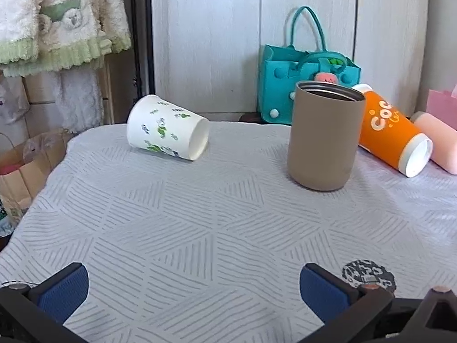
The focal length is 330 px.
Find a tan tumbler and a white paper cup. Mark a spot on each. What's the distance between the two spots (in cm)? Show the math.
Tan tumbler: pixel (328, 113), depth ≈ 28.6 cm
White paper cup: pixel (158, 125), depth ≈ 37.2 cm
Difference in the image plane ≈ 16.5 cm
Depth difference = 37.2 - 28.6 = 8.6 cm
Straight-line distance = √(difference in the image plane² + depth difference²) = √(16.5² + 8.6²) = 18.6 cm
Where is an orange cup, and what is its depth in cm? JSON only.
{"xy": [389, 135], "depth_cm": 36.2}
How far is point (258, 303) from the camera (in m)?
0.212
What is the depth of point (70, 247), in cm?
26.0
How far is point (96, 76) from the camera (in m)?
1.021
